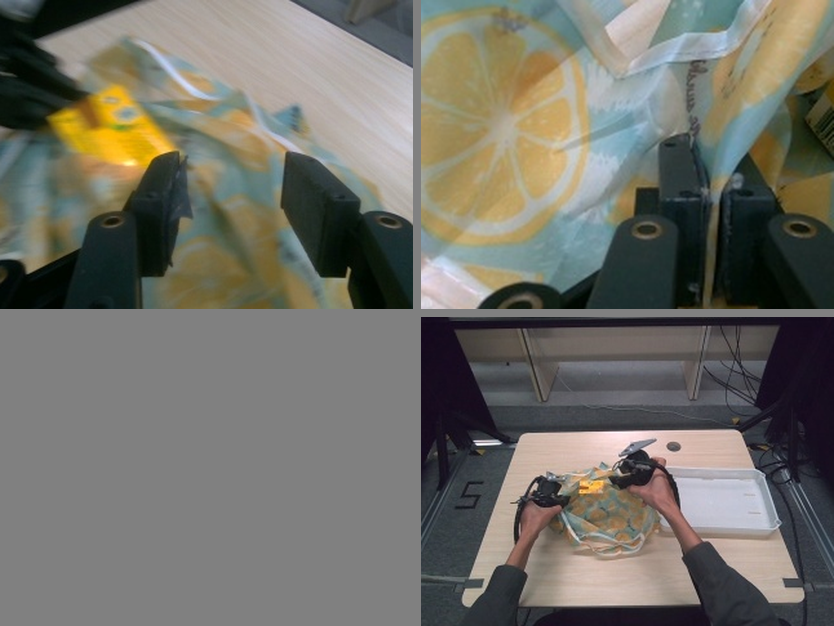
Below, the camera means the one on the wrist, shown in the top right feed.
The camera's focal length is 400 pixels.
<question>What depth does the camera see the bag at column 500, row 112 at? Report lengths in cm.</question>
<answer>~15.8 cm</answer>
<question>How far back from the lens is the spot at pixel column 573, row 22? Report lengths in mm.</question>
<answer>~163 mm</answer>
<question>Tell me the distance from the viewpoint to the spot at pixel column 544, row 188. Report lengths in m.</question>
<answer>~0.145 m</answer>
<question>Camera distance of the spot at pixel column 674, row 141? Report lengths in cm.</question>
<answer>~10.9 cm</answer>
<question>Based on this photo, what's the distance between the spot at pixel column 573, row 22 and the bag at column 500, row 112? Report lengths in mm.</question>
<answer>~46 mm</answer>
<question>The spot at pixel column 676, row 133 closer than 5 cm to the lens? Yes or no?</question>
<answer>no</answer>
